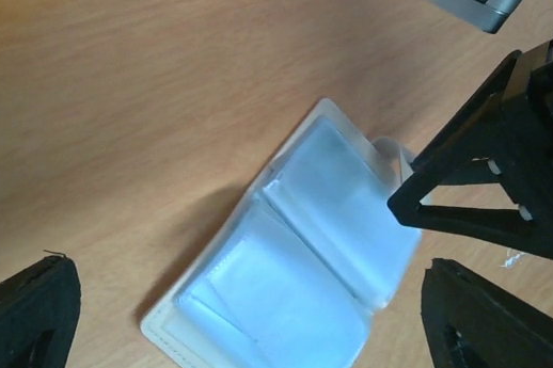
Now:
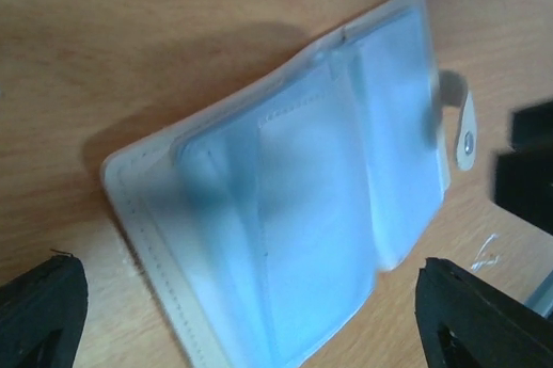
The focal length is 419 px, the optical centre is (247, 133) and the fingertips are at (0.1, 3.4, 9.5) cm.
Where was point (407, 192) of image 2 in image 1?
[373, 245]
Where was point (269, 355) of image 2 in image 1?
out of view
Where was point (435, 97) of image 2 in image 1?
[375, 161]
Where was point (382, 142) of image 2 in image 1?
[330, 224]
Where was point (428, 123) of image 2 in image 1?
[376, 182]
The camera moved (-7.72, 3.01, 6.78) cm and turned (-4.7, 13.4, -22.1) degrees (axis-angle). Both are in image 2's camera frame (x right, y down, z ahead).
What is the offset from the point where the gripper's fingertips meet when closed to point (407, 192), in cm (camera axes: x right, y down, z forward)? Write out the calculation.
Same point in image 1: (373, 245)
Lens distortion: small
Corrected for the turn = (373, 245) rotated by (4.7, -13.4, 22.1) degrees = (230, 226)
Shift in x = 230 − 407 = -177 px
Pixels from centre = 230 − 247 = -17 px
Depth = (focal length × move right − pixels from centre × move ahead) / shift = (419 × (-7.72) − (-17) × 6.78) / (-177) = (-3234.68 − (-115.26)) / (-177) = -3119.42 / (-177) = 17.6 cm
Right of the camera = (x − centre x) × depth / focal length = (407 − 247) × 17.6 / 419 = 6.7 cm
Down from the camera = (y − centre y) × depth / focal length = (192 − 133) × 17.6 / 419 = 2.5 cm
From the fingertips = (right, down, depth) − fingertips = (6.7, 2.5, 17.6) − (0.1, 3.4, 9.5) = (6.6, -0.9, 8.1) cm
If I closed now, would that point be between the fingertips? no
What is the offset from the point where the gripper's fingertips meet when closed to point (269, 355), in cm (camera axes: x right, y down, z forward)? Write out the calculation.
Same point in image 1: out of view, so can't triangulate
Depth ≈ 13.6 cm
Right of the camera = (x − centre x) × depth / focal length = (269 − 247) × 13.6 / 419 = 0.7 cm
Down from the camera = (y − centre y) × depth / focal length = (355 − 133) × 13.6 / 419 = 7.2 cm
From the fingertips = (right, down, depth) − fingertips = (0.7, 7.2, 13.6) − (0.1, 3.4, 9.5) = (0.6, 3.8, 4.1) cm
If I closed now, would that point be between the fingertips? no
